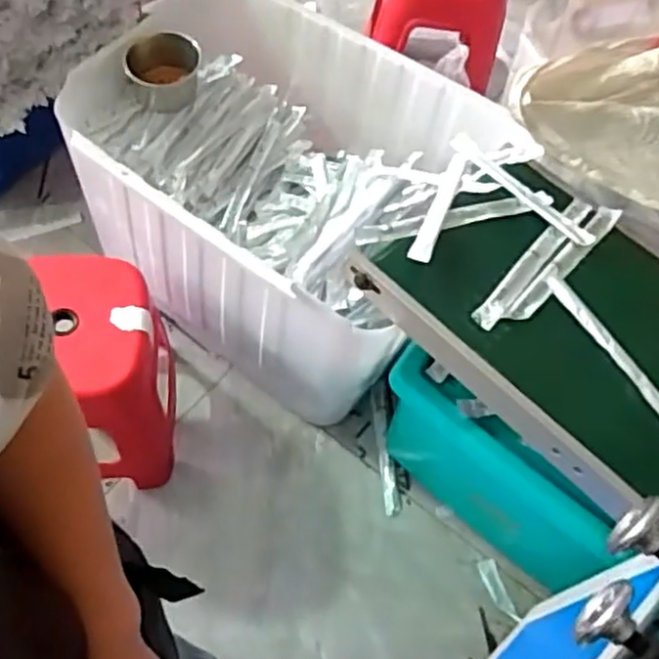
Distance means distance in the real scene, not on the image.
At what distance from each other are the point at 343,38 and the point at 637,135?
1.751 ft

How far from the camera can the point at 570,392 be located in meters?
0.898

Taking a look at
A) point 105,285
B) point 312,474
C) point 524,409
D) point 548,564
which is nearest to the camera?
point 524,409

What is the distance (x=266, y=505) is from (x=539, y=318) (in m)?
0.585

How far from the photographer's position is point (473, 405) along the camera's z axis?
108.0 centimetres

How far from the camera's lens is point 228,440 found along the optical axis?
1.317 metres

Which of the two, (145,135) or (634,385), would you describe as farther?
(145,135)

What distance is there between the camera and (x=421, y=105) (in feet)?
4.102

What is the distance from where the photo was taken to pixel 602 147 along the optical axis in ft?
3.234

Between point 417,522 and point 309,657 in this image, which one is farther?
point 417,522

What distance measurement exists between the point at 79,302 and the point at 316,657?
2.155 feet

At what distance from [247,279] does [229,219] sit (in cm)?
21.3

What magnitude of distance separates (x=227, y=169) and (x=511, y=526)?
74.8 cm

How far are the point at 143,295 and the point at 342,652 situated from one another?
638mm

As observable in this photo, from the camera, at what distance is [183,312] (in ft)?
4.339

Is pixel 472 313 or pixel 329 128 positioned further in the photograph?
pixel 329 128

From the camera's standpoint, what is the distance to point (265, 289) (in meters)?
1.008

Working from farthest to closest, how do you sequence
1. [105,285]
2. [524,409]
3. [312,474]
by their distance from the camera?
1. [312,474]
2. [105,285]
3. [524,409]

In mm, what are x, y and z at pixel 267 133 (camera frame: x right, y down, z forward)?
(-118, -366, 1322)

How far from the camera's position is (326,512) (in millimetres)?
1279

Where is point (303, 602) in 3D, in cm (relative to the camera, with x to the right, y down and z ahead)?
(-4.7, 44.0, 118.4)

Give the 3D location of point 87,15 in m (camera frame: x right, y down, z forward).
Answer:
(-0.481, -0.627, 1.354)

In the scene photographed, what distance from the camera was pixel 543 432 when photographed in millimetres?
894
